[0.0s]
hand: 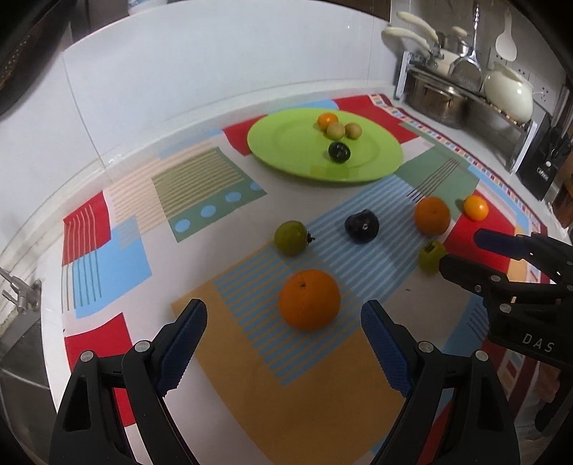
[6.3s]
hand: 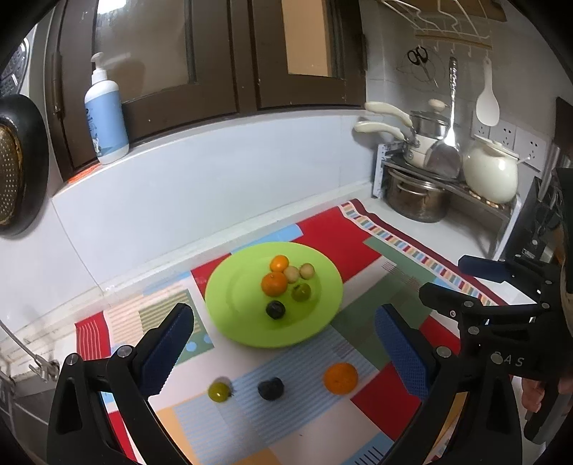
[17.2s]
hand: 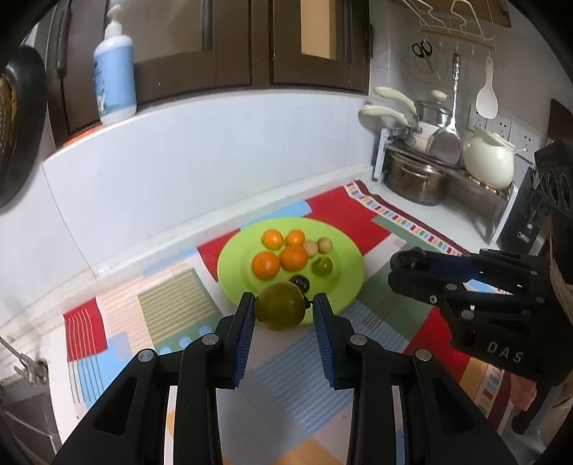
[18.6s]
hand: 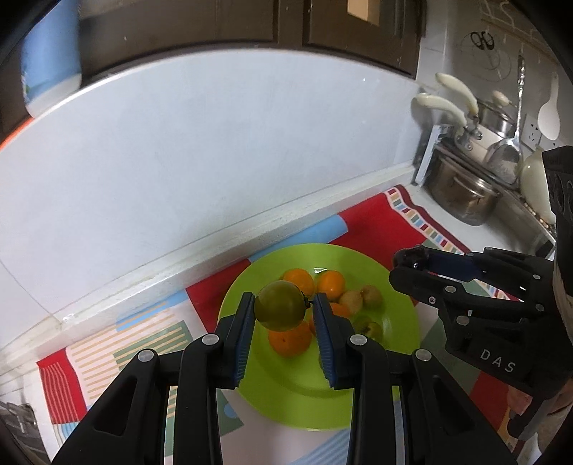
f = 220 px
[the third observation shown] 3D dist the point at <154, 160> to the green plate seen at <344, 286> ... 12.4 in
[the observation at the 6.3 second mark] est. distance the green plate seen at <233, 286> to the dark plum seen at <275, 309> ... 3.9 in
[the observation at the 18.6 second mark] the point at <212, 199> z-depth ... 8.2 in
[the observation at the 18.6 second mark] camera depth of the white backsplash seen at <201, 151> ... 6.6 in
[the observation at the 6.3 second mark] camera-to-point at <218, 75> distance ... 12.0 in
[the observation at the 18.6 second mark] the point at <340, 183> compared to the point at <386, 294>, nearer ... the point at <386, 294>
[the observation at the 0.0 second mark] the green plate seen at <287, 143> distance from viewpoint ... 11.1 in
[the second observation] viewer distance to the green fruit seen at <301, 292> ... 12.5 in
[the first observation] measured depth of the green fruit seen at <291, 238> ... 6.7 in
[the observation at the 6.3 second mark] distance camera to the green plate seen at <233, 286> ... 14.0 in
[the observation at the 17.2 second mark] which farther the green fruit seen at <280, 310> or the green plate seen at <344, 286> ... the green plate
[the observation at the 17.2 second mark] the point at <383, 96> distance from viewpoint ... 15.0 in
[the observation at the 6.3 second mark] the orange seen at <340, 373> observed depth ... 8.1 in
